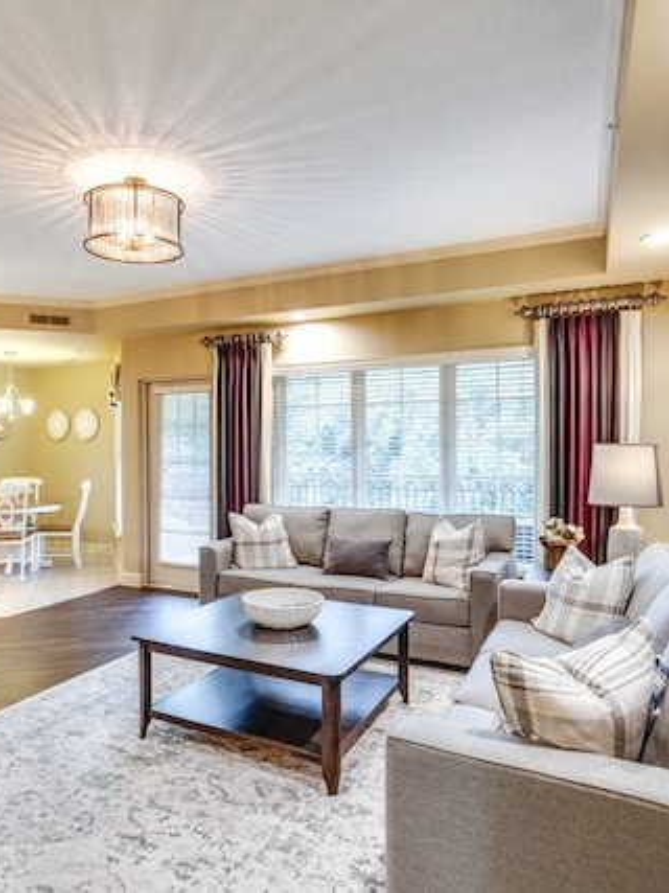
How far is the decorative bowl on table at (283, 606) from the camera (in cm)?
307.4
